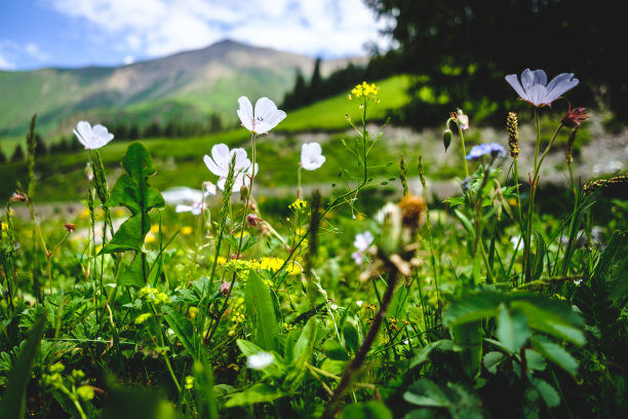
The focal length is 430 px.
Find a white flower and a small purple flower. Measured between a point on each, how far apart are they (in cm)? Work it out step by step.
White flower: at (225, 162), depth ≈ 28.0 cm
Small purple flower: at (540, 86), depth ≈ 23.0 cm
Difference in the image plane ≈ 18.3 cm
Depth difference = 28.0 - 23.0 = 5.0 cm
Distance = sqrt(difference in the image plane^2 + depth difference^2) = sqrt(18.3^2 + 5.0^2) = 19.0 cm
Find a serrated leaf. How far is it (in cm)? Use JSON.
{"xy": [555, 354], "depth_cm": 17.4}
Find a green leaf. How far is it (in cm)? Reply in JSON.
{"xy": [261, 312], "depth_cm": 23.8}
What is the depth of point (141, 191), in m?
0.259
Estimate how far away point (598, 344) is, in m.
0.225
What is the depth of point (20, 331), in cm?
26.9
